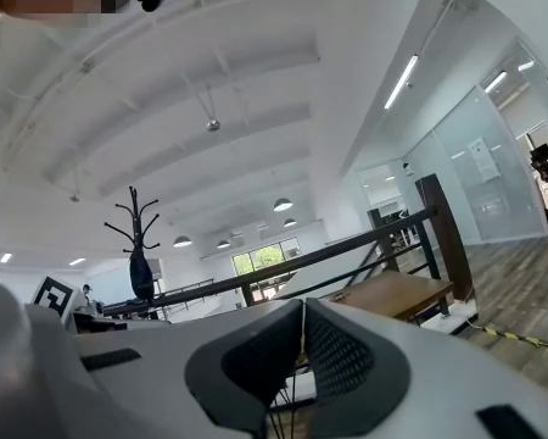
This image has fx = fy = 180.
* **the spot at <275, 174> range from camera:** 550.3 cm
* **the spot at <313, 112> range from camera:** 331.9 cm
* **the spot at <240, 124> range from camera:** 348.2 cm
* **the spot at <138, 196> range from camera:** 444.7 cm
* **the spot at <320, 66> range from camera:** 219.3 cm
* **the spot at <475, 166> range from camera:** 185.8 cm
